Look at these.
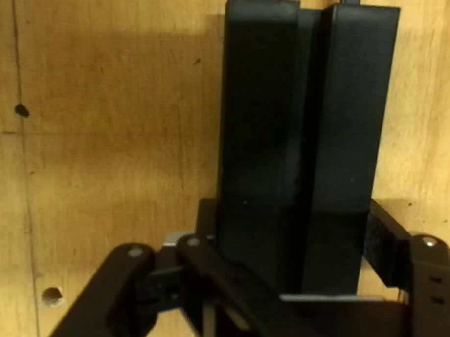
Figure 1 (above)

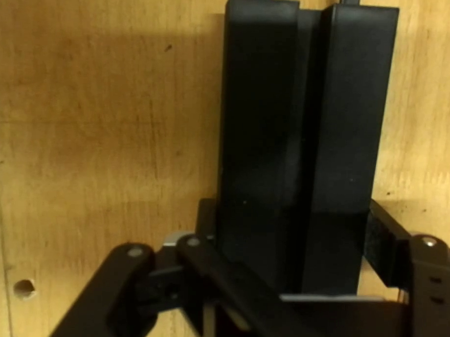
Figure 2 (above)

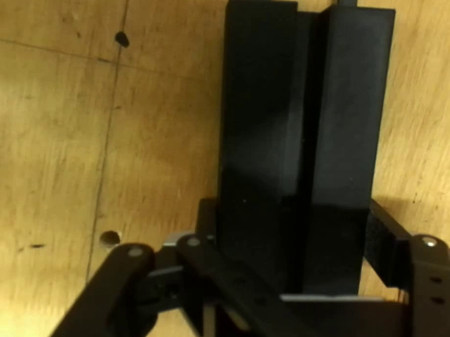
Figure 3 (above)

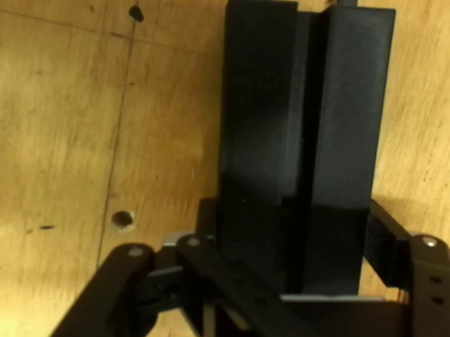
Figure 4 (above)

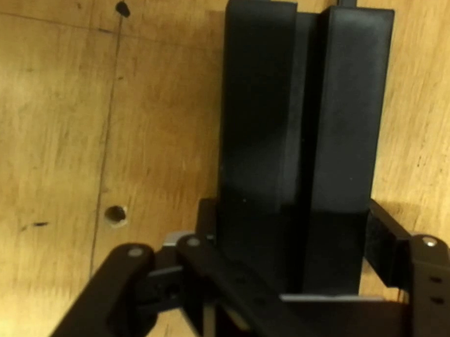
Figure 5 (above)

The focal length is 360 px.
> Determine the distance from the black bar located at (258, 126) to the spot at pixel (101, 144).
2.8 inches
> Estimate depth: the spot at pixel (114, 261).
4.2 inches
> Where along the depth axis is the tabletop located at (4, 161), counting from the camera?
6.2 inches
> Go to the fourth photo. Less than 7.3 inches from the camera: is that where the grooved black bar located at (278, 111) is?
Yes
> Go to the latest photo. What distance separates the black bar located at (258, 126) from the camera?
5.4 inches
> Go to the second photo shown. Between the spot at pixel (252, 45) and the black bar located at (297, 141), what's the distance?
1.7 inches
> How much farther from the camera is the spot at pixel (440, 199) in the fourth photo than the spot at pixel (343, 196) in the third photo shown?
1.1 inches
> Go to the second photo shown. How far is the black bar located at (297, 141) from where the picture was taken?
5.9 inches
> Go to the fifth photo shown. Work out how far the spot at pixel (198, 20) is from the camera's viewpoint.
6.1 inches
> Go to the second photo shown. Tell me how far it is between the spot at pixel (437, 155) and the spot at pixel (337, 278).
3.0 inches
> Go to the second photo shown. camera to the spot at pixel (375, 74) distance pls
5.4 inches
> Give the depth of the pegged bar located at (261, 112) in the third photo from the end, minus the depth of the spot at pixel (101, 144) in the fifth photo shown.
-0.9 inches
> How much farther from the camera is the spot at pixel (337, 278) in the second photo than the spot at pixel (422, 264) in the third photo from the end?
2.1 inches
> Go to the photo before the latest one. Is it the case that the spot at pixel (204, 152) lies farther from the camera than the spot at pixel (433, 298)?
Yes
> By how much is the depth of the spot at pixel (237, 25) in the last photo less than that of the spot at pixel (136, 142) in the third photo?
1.2 inches
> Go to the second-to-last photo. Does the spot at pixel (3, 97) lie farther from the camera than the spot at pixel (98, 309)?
Yes
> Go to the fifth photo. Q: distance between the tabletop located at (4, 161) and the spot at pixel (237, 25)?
4.6 inches
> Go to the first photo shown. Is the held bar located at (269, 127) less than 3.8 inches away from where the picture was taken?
No
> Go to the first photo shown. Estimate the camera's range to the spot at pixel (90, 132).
6.4 inches
